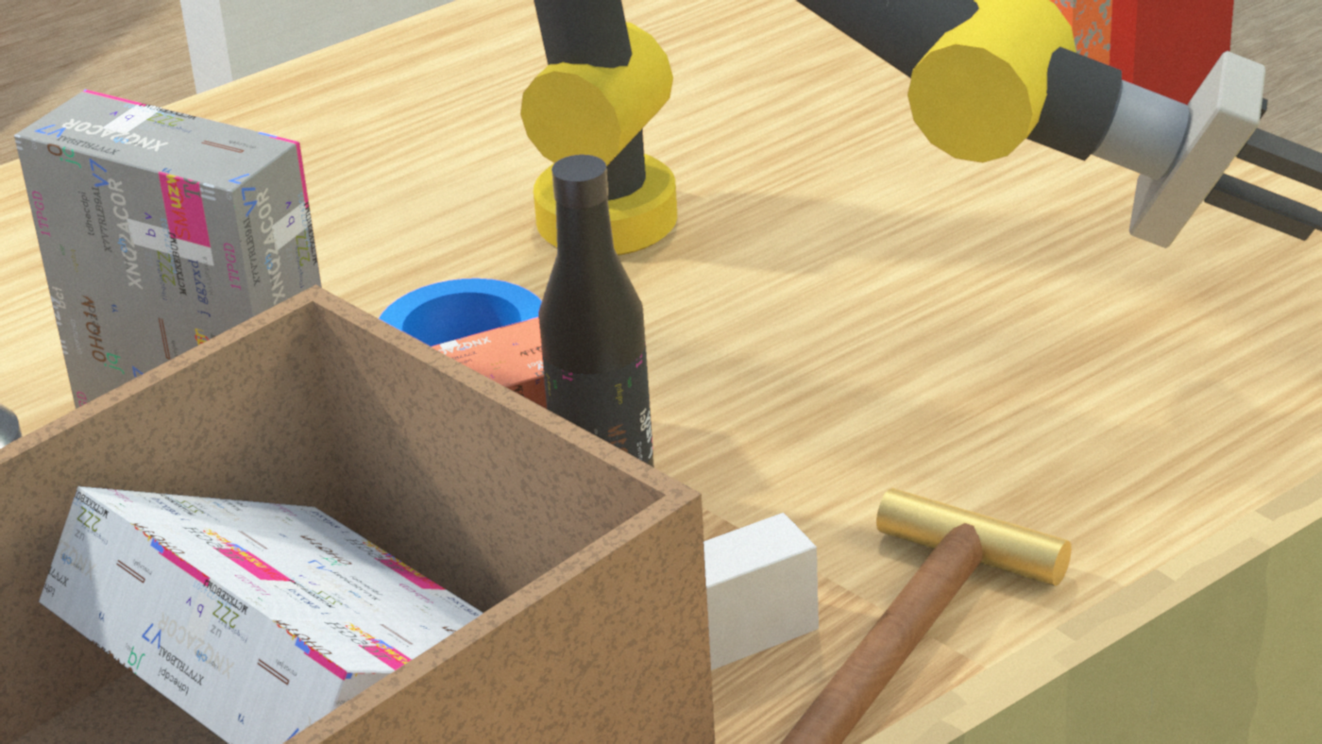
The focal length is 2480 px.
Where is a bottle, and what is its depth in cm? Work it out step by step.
Position in the image: (593, 318)
Edges: (538, 316), (642, 308)
Size in the image = √((642 - 538)² + (316 - 308)²) = 104 px
Actual size ≈ 5.9 cm
Depth = focal length · actual size / size in the image = 2480 · 5.9 / 104 = 140.7 cm
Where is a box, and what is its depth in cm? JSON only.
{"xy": [242, 605], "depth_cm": 119.0}
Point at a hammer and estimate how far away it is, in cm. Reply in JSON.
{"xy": [923, 599], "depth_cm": 136.1}
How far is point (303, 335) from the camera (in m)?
1.380
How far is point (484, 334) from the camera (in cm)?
150.7
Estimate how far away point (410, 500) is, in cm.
139.5
